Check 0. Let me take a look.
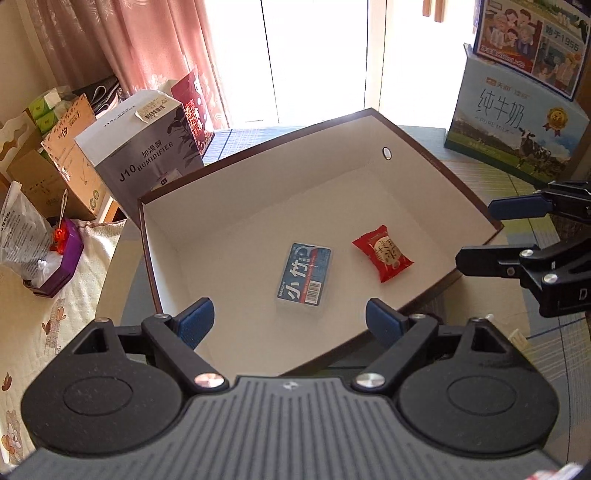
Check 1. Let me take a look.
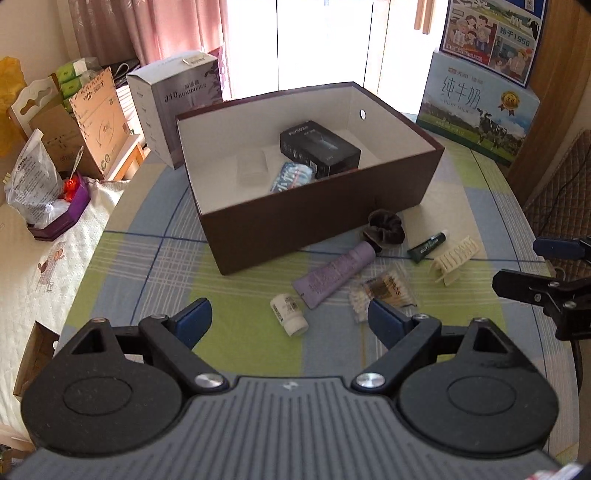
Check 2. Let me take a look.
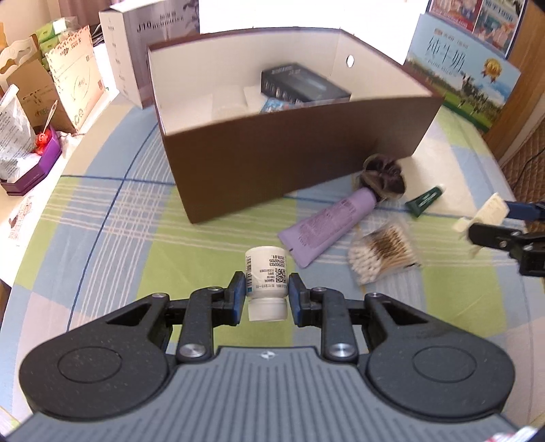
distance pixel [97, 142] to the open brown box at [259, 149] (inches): 11
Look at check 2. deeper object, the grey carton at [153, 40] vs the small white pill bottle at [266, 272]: grey carton
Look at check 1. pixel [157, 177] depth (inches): 18
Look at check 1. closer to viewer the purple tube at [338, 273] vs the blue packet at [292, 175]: purple tube
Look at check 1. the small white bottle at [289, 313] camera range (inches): 12
